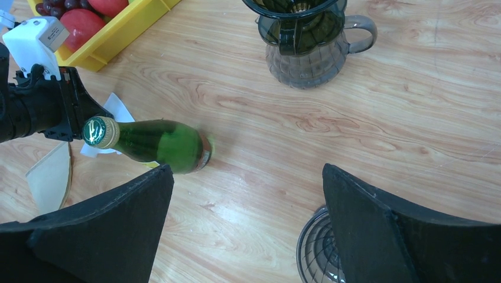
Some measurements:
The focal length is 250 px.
tool tip to the green bottle at pixel (159,141), distance please
about 15.1 cm
